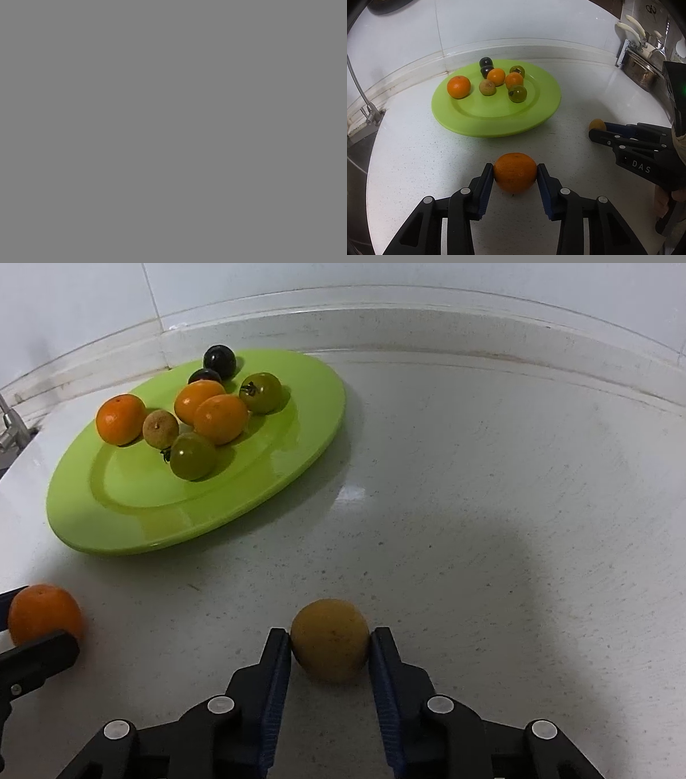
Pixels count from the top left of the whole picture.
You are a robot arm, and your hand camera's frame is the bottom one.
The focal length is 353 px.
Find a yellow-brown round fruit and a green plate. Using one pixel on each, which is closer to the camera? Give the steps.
Yellow-brown round fruit: at (330, 639), depth: about 10.8 cm
Green plate: at (106, 522), depth: about 16.8 cm
Depths: 10.8 < 16.8
Closer to the camera: yellow-brown round fruit
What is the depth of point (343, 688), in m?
0.118
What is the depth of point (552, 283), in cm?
20.4
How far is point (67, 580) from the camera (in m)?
0.161
